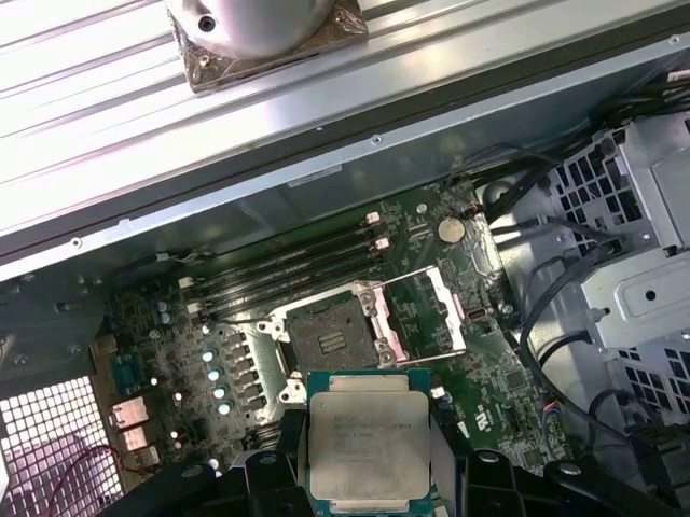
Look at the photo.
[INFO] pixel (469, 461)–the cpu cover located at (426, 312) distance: 21.7 centimetres.
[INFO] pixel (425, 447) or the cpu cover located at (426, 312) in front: Pixel (425, 447).
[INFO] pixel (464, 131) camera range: 21.6 centimetres.
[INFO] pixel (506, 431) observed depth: 31.8 centimetres.
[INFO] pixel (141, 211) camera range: 18.5 centimetres.
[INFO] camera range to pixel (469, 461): 11.2 centimetres.
